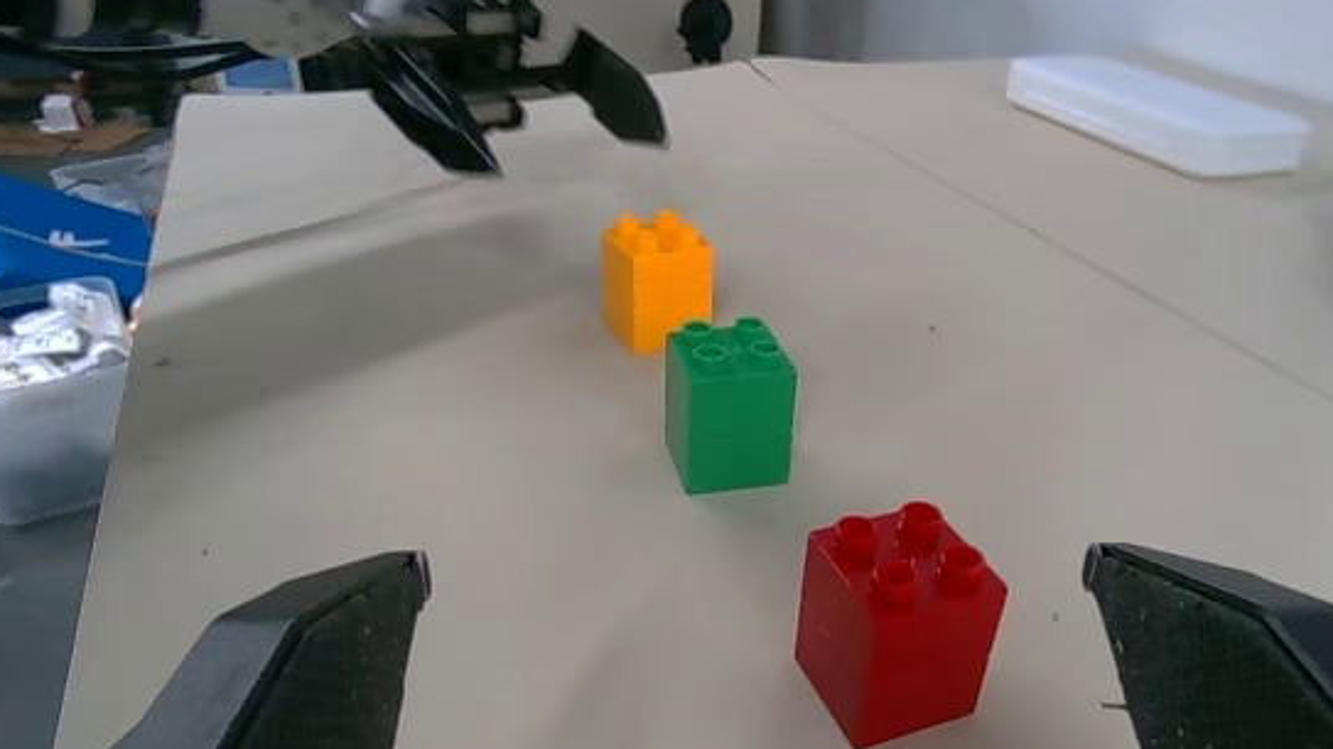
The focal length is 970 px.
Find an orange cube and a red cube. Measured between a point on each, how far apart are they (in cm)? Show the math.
Orange cube: pixel (659, 263), depth ≈ 33.2 cm
Red cube: pixel (904, 602), depth ≈ 18.6 cm
Gap across the image ≈ 11.5 cm
Depth gap = 33.2 - 18.6 = 14.6 cm
Straight-line distance = √(gap across the image² + depth gap²) = √(11.5² + 14.6²) = 18.6 cm
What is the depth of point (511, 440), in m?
0.30
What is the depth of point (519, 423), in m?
0.31
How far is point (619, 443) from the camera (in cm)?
30.1
